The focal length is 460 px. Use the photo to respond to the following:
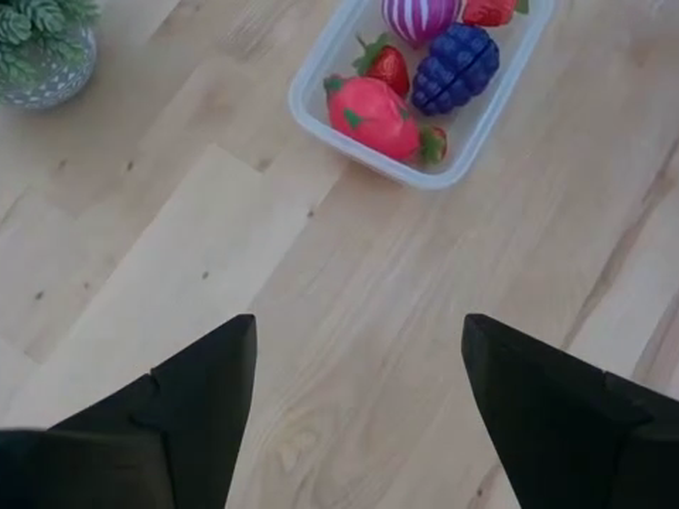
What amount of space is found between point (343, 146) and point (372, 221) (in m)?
0.064

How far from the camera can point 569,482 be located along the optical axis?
0.230 ft

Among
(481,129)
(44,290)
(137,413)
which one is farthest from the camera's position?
(44,290)

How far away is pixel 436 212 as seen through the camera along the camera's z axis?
0.325 metres

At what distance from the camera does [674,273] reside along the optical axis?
0.318m

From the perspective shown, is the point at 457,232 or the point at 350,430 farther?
the point at 457,232

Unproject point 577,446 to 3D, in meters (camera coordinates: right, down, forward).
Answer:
(0.035, 0.028, 0.067)

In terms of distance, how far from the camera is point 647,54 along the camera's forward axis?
353mm

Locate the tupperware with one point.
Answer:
(457,147)

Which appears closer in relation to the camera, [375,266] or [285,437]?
[285,437]

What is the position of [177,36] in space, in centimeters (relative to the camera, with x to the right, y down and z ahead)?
(-12.6, -17.0, 35.1)

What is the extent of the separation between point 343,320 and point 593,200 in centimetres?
19.6

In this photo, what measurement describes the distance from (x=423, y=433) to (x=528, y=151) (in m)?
0.210

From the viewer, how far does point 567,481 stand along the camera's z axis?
0.070 metres

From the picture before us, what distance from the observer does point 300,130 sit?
337 mm

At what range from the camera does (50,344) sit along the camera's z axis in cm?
30.2

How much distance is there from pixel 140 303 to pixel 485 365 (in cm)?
27.1

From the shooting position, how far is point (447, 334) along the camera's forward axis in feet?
1.009
